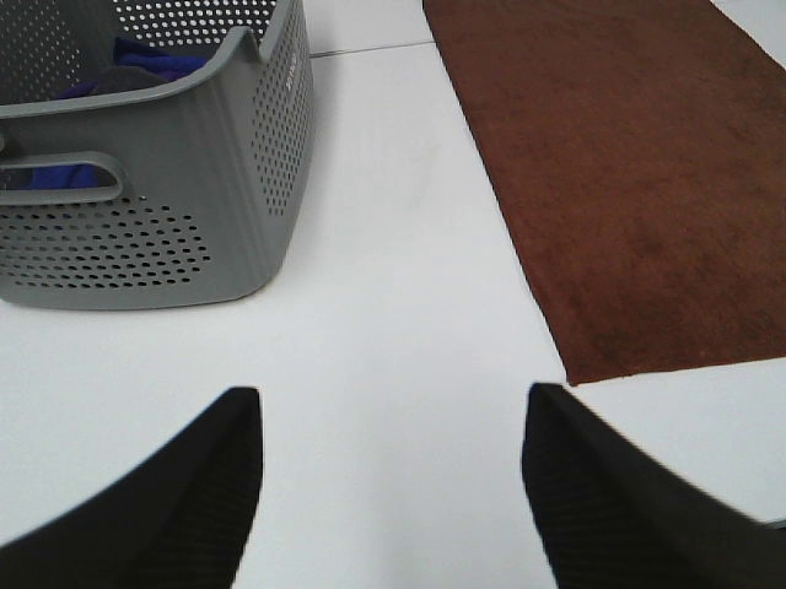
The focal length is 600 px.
<question>In the direction the fingers point, how far is the basket at (x=203, y=152) ahead of the jaws in centimeters?</question>
<answer>25.8 cm.</answer>
<question>Tell me the horizontal and vertical moves to align the end effector with the basket at (x=203, y=152). Use centimeters.</question>
<answer>Left: 10.6 cm, up: 0.9 cm.</answer>
